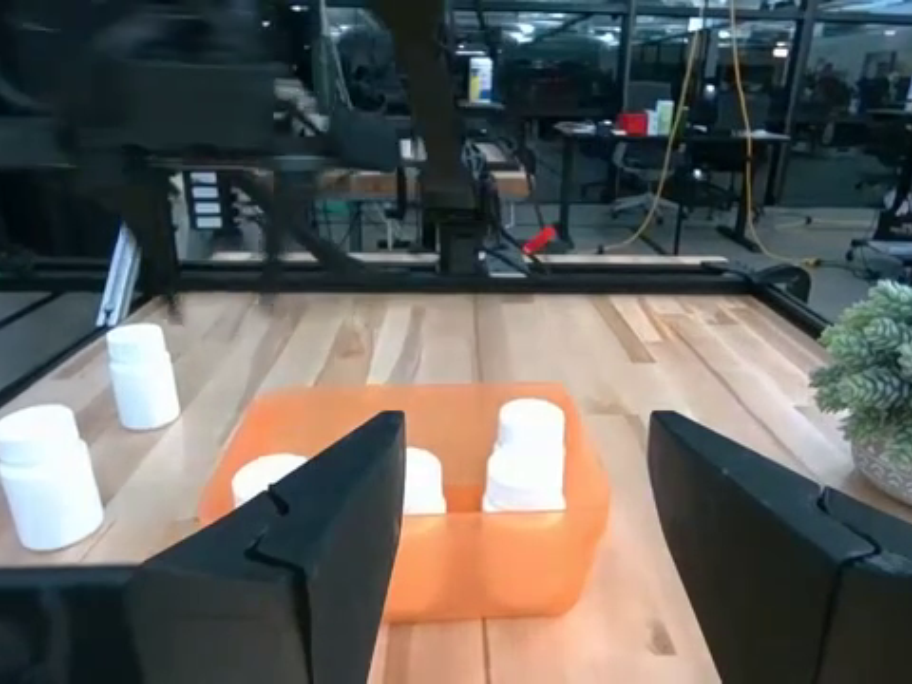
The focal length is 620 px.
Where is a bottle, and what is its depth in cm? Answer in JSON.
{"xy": [141, 369], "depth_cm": 44.0}
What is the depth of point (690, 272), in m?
0.823
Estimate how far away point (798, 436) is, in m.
0.471
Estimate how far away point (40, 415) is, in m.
0.328
